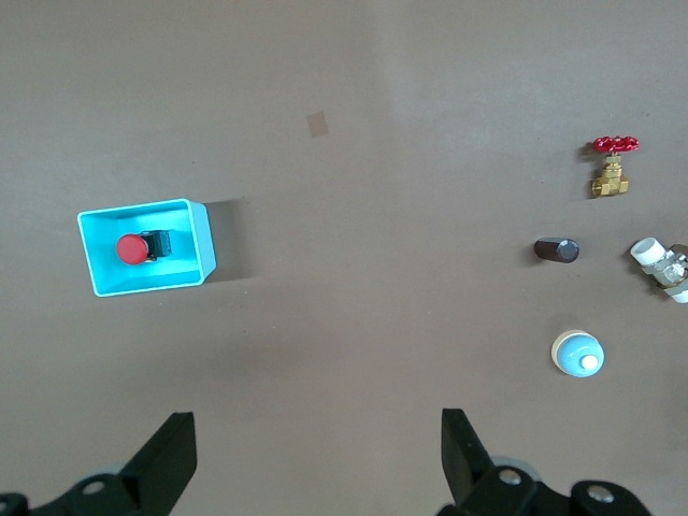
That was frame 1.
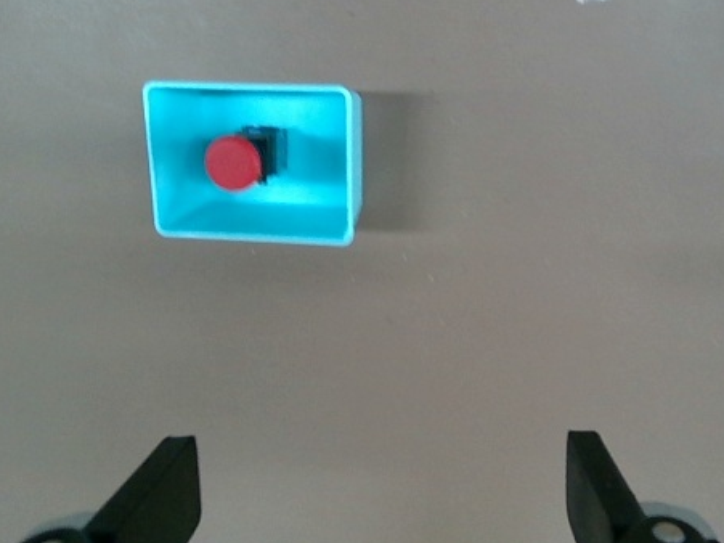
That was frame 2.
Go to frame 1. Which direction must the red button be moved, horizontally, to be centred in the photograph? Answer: right
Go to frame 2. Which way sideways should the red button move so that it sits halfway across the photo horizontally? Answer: right
